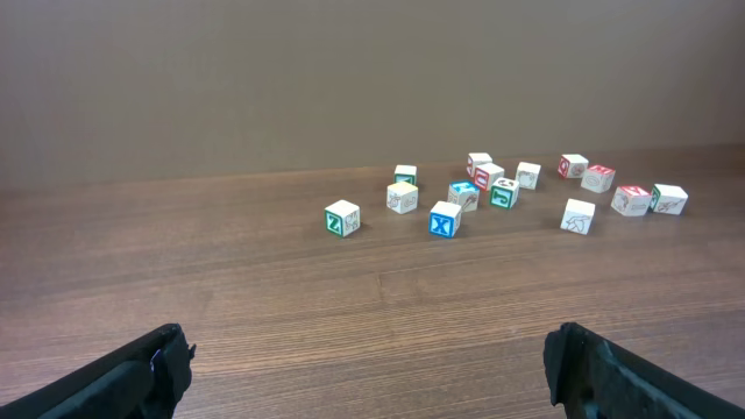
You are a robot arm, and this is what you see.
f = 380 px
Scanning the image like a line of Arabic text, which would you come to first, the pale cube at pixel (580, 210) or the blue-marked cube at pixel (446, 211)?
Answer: the pale cube
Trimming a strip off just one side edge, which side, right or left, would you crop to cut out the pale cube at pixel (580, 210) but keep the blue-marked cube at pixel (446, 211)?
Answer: right
